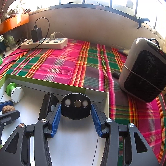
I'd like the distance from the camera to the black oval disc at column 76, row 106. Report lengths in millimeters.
109mm
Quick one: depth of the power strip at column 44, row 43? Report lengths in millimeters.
271mm
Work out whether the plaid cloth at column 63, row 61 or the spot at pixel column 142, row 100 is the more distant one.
the plaid cloth at column 63, row 61
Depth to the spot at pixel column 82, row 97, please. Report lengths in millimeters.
116mm
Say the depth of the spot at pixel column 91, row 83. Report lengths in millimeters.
180mm
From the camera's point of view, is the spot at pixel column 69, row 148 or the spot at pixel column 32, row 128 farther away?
the spot at pixel column 69, row 148
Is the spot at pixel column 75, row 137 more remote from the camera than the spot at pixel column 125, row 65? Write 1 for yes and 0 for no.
0
